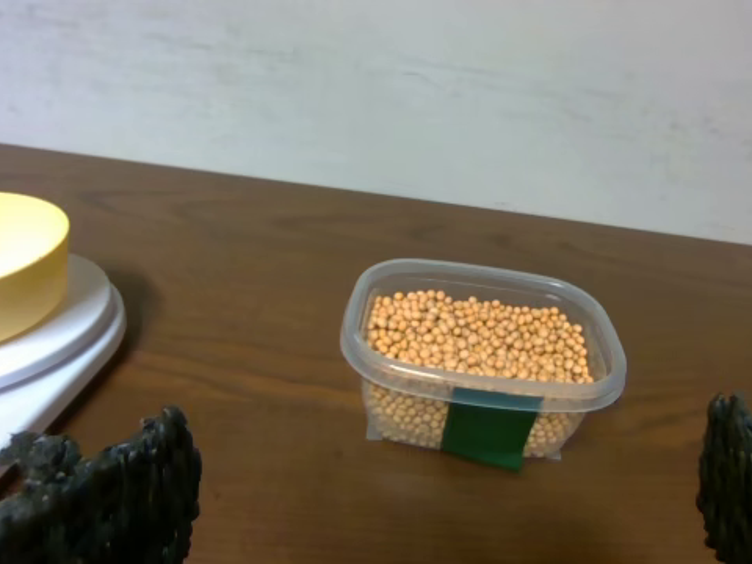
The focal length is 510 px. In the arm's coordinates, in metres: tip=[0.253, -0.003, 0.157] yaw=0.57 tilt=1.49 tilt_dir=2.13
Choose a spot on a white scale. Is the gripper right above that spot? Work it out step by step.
White scale: pixel (13, 383)
Going straight down, the gripper lands: below the image
Gap right in the image ~ -0.211 m
Gap up in the image ~ 0.139 m
Image right, in the arm's axes = (cos(yaw), sin(yaw)) = (cos(0.57), sin(0.57)) = (0.842, 0.540)
Image up, in the arm's axes = (-sin(yaw), cos(yaw)) = (-0.540, 0.842)
Move = gap right * image right + gap up * image up = -0.211 * (0.842, 0.540) + 0.139 * (-0.540, 0.842) = (-0.253, 0.003) m
Goal = tip + move = (0.253, -0.003) + (-0.253, 0.003) = (0.000, 0.000) m
Length of the move = sqrt((-0.253)**2 + 0.003**2) = 0.253 m
Lined up (within 0.02 m)? 0.253 >= 0.02, so no
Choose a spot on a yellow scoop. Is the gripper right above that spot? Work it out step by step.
Yellow scoop: pixel (7, 229)
Going straight down, the gripper lands: below the image
Gap right in the image ~ -0.261 m
Gap up in the image ~ 0.222 m
Image right, in the arm's axes = (cos(yaw), sin(yaw)) = (cos(0.57), sin(0.57)) = (0.842, 0.540)
Image up, in the arm's axes = (-sin(yaw), cos(yaw)) = (-0.540, 0.842)
Move = gap right * image right + gap up * image up = -0.261 * (0.842, 0.540) + 0.222 * (-0.540, 0.842) = (-0.340, 0.046) m
Goal = tip + move = (0.253, -0.003) + (-0.340, 0.046) = (-0.087, 0.043) m
Length of the move = sqrt((-0.340)**2 + 0.046**2) = 0.343 m
Lined up (within 0.02 m)? 0.343 >= 0.02, so no
